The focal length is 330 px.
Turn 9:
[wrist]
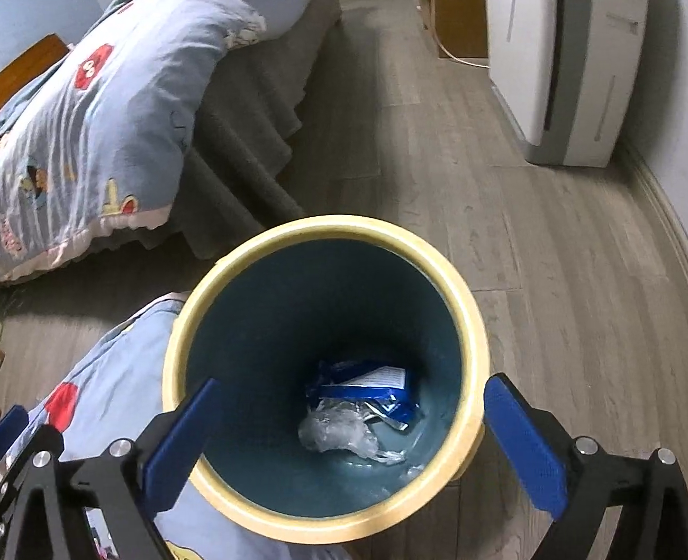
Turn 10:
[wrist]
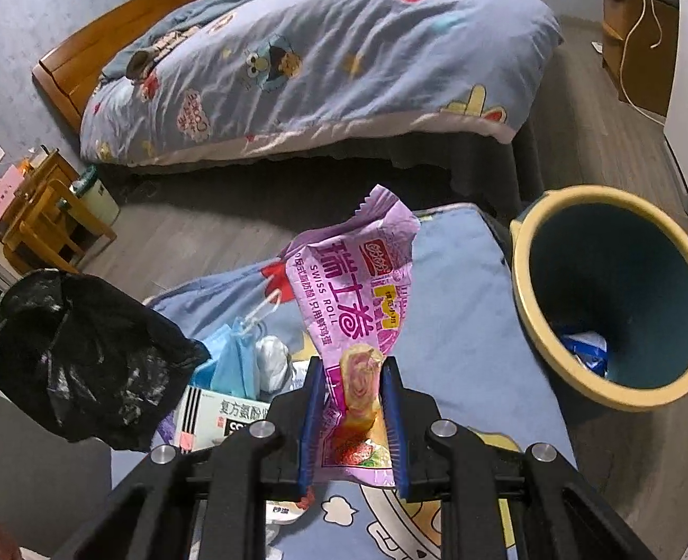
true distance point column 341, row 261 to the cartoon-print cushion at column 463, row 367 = 195 mm
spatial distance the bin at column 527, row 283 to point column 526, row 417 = 119 mm
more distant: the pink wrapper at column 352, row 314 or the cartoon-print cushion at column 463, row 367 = the cartoon-print cushion
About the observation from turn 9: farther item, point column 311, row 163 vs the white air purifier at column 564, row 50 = point column 311, row 163
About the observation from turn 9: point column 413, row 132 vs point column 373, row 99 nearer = point column 413, row 132
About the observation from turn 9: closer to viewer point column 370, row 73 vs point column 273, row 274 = point column 273, row 274
